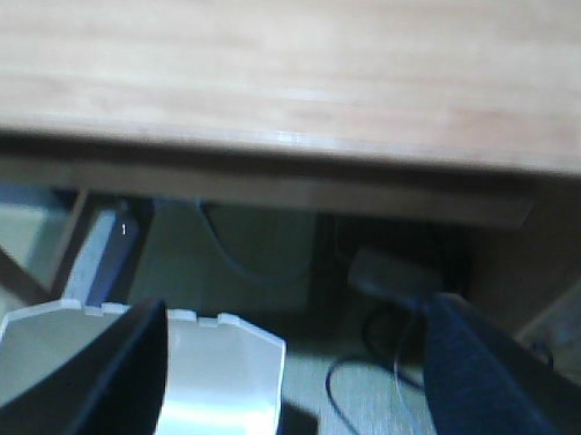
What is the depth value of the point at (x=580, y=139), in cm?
roughly 39.8 centimetres
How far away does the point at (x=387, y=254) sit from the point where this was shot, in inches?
roughly 45.0 inches
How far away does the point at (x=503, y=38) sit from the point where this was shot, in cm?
roughly 44.8 centimetres
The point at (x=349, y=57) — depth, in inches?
roughly 17.4 inches
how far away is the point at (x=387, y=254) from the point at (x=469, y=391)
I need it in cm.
roughly 106.0 centimetres
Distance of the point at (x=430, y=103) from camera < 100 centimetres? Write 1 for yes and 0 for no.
1
